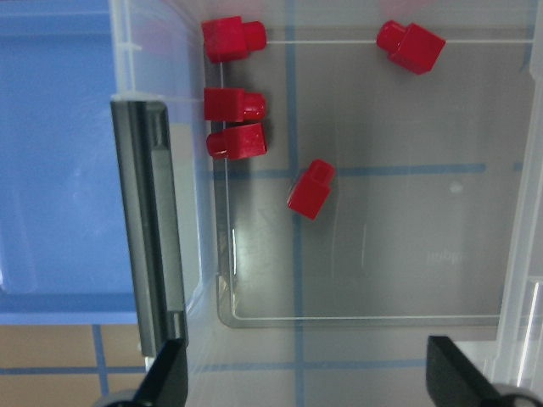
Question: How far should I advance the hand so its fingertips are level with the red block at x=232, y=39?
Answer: 9 in in the pointing direction.

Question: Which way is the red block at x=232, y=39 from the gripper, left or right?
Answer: Left, as far as I can tell.

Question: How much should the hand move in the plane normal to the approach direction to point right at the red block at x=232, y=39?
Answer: You'd move 2 in to the left and 7 in up.

